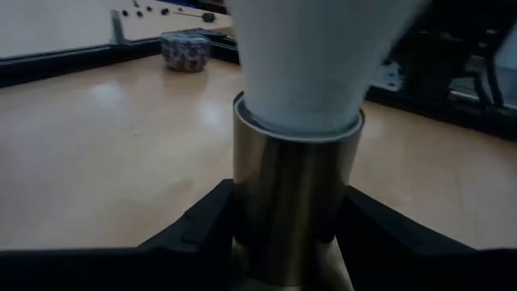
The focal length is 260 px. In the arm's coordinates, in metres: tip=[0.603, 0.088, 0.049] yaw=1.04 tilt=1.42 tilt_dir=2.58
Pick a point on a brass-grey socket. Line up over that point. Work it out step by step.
Brass-grey socket: pixel (295, 203)
Where the gripper would land: (268, 247)
Error right in the picture ≈ -0.005 m, after correcting for the viewing angle (in raw pixels, the point is right of the landing spot)
Error up in the picture ≈ -0.029 m, after correcting for the viewing angle (in raw pixels, the point is above the landing spot)
Picture right, in the arm's axes = (cos(yaw), sin(yaw)) = (cos(1.04), sin(1.04)) = (0.506, 0.862)
Picture up, in the arm's axes = (-sin(yaw), cos(yaw)) = (-0.862, 0.506)
Move = error right · picture right + error up · picture up = -0.005 · (0.506, 0.862) + (-0.029) · (-0.862, 0.506) = (0.022, -0.019) m
Target = tip + move = (0.603, 0.088) + (0.022, -0.019) = (0.625, 0.069) m
Distance to move = √(0.022² + (-0.019)²) = 0.029 m
Lined up to begin with (within 0.02 m)? 0.029 ≥ 0.02, so no
